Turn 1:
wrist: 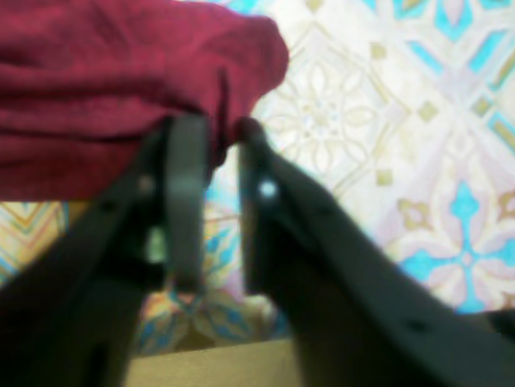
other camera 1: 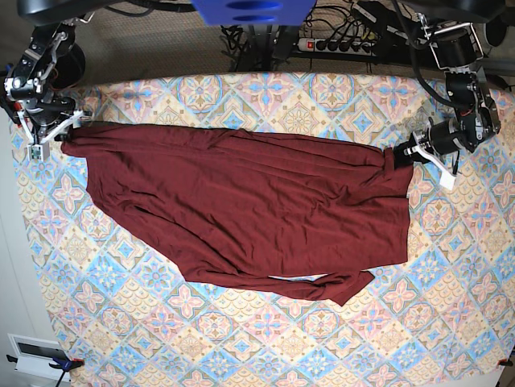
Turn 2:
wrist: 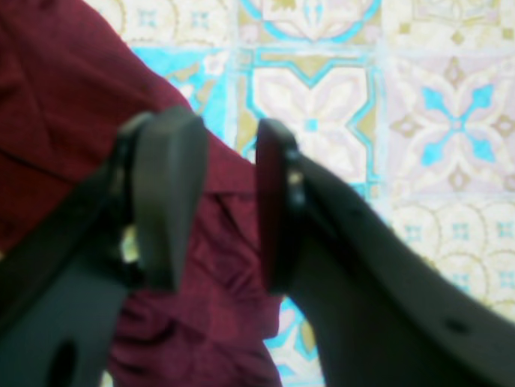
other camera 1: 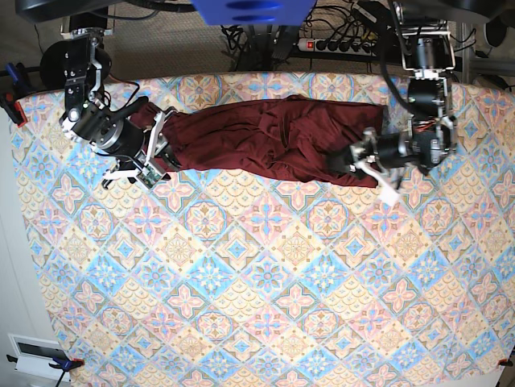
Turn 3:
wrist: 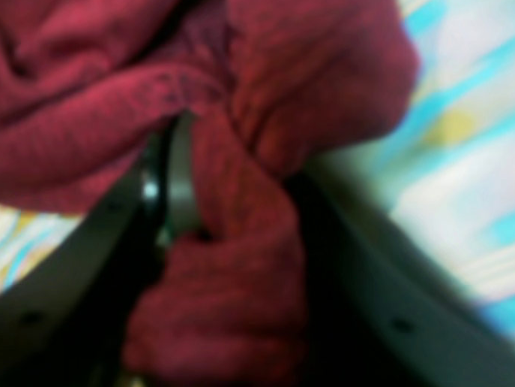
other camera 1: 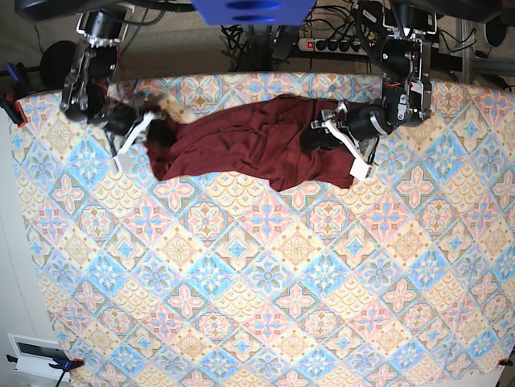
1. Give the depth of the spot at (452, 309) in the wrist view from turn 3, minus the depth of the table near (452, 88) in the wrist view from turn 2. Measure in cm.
-15.4 cm
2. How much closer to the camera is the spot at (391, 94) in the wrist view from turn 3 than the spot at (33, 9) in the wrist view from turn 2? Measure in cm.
10.1 cm
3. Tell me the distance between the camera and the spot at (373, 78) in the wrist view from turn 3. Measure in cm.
9.0 cm
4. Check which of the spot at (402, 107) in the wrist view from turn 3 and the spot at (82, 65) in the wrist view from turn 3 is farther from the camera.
the spot at (82, 65) in the wrist view from turn 3
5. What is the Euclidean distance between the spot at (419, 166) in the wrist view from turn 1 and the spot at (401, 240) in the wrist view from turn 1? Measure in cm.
3.3 cm
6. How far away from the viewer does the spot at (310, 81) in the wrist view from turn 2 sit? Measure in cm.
23.1 cm
